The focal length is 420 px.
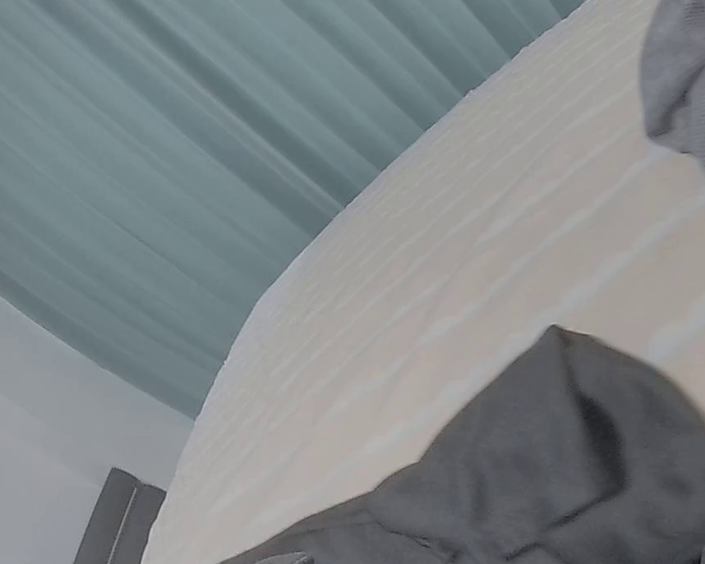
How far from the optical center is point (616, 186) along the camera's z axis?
0.278 meters

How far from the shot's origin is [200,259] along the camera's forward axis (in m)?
1.862

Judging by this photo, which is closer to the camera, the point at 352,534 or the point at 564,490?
the point at 564,490

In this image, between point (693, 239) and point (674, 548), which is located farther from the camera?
point (693, 239)

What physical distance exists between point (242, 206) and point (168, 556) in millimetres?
1249

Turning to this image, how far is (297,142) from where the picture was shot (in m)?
1.503

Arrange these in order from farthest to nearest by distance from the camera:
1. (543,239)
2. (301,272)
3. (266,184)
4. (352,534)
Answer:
(266,184) > (301,272) > (543,239) > (352,534)

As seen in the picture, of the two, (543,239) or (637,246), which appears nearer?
(637,246)

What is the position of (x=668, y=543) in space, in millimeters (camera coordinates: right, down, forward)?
(104, 91, 101)

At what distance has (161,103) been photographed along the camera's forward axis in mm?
1510

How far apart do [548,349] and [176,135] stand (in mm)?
1660

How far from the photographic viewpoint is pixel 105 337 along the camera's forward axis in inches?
87.51

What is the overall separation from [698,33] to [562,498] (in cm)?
29.6

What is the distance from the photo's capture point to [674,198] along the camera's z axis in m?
0.218

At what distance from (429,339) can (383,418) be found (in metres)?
0.078

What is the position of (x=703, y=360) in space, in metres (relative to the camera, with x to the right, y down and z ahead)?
(0.152, 0.032, 0.142)

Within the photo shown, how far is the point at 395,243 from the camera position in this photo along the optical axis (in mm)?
632

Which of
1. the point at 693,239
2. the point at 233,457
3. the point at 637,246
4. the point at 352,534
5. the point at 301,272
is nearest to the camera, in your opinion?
the point at 693,239

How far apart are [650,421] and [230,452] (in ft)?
2.218

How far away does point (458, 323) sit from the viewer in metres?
0.340

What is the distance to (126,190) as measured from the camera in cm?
172.9

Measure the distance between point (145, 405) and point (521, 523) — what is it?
2657mm

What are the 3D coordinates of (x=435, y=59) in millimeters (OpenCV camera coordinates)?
(221, -698, 1261)
